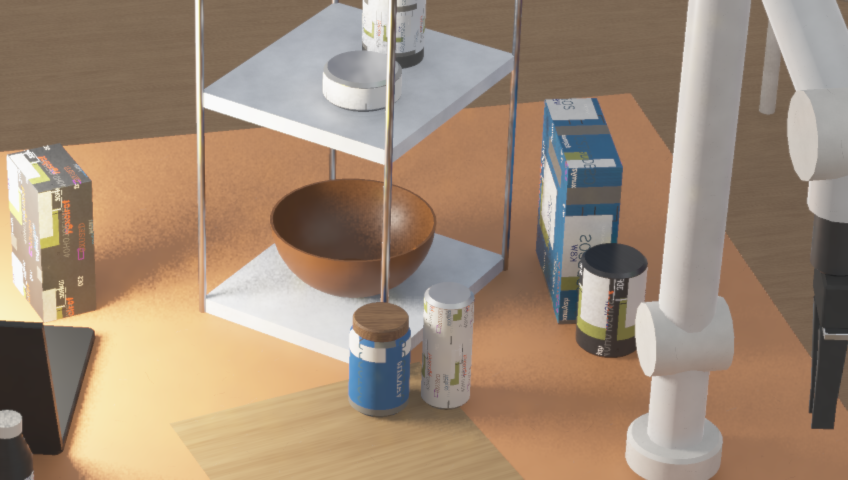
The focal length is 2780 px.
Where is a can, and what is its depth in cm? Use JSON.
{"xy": [610, 299], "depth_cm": 304.5}
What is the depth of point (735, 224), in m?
4.585
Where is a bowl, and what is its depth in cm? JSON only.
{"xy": [349, 235], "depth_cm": 323.0}
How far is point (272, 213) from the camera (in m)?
3.150
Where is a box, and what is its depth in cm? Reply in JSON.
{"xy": [52, 232], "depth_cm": 306.2}
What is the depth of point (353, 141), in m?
2.921
